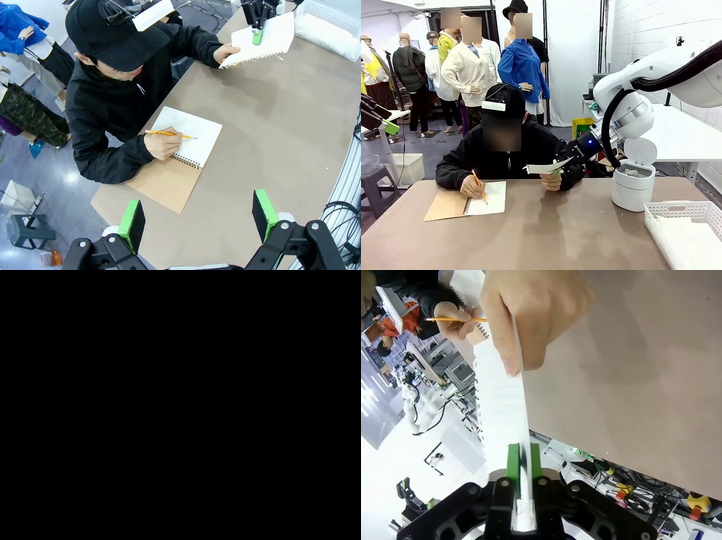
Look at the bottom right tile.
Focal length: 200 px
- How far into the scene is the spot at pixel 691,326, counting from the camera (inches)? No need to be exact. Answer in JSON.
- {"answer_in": 6}
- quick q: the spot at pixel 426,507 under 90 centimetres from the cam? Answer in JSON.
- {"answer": true}
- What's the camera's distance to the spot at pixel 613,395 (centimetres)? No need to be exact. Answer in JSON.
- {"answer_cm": 32}
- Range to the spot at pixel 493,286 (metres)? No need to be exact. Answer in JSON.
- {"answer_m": 0.13}
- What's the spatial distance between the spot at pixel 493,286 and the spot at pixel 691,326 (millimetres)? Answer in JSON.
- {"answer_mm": 182}
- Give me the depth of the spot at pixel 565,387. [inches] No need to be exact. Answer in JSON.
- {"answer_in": 16}
